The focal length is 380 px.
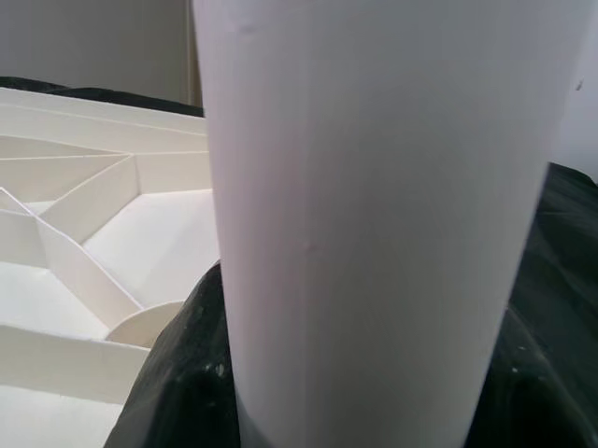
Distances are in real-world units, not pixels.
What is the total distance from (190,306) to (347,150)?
0.137ft

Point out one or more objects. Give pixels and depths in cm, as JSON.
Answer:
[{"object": "leg", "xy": [375, 215], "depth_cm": 4.8}]

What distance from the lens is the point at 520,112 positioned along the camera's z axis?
0.046 m

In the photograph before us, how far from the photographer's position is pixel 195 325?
0.063 metres

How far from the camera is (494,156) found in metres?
0.048

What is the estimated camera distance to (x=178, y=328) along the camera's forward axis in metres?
0.065

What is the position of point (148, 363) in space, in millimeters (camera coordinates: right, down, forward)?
(-25, 24, 62)

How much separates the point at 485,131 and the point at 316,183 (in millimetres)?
22

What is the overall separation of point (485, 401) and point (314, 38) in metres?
0.059

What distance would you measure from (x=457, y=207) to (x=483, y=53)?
0.019 metres

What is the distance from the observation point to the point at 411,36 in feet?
0.132

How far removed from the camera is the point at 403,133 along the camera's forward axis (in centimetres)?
4.4

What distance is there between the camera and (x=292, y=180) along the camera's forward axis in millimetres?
49

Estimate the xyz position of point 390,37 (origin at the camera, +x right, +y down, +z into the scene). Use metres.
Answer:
(0.010, -0.020, 0.040)

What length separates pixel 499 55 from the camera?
43 mm
